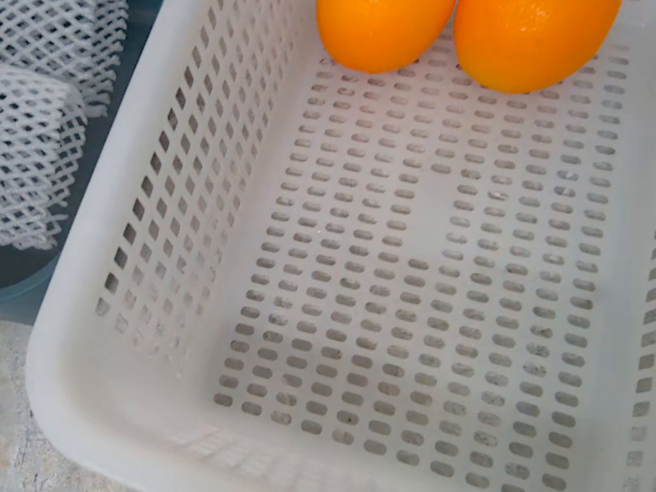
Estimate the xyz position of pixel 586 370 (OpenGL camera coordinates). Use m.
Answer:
(0.120, -0.059, -0.268)

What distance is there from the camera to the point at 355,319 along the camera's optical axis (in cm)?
27.3

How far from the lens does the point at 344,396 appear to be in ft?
0.844

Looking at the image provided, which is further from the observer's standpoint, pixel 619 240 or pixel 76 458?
pixel 619 240

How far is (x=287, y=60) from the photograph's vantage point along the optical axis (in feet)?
1.077

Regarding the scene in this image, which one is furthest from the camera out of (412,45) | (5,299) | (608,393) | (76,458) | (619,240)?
(412,45)

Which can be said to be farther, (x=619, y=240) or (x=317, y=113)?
(x=317, y=113)

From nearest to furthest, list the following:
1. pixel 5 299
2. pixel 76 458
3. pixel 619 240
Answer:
1. pixel 76 458
2. pixel 5 299
3. pixel 619 240

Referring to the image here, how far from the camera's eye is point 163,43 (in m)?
0.216

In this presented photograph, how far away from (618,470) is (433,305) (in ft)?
0.343

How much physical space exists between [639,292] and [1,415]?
334mm

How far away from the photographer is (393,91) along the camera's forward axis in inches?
13.29

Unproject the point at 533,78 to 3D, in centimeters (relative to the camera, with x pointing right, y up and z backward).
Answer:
(10.1, 7.7, -31.5)

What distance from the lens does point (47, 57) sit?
29.8cm

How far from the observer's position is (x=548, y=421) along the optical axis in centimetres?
25.7

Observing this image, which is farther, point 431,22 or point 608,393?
point 431,22

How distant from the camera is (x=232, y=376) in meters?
0.259

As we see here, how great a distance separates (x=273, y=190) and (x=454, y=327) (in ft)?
0.401

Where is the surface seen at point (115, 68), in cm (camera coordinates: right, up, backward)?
(-14.6, 11.0, -34.4)

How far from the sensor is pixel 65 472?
236 mm

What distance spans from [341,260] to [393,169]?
0.061 m

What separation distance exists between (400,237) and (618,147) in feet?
0.404

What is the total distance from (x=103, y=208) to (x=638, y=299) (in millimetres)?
248
